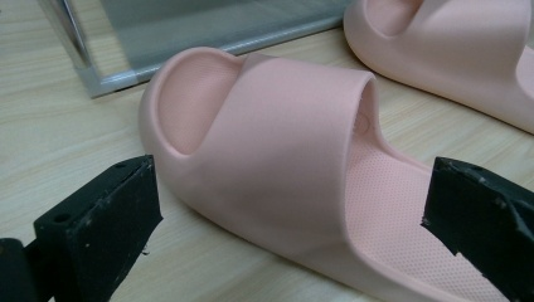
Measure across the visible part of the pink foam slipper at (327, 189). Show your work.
Physical span: about 10.7 cm
Endpoints: (297, 261), (374, 83)
Span in pixels = sqrt((374 - 297)^2 + (261 - 83)^2) = 194 px
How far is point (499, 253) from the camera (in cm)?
6.6
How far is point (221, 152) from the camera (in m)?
0.141
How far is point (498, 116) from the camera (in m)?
0.251
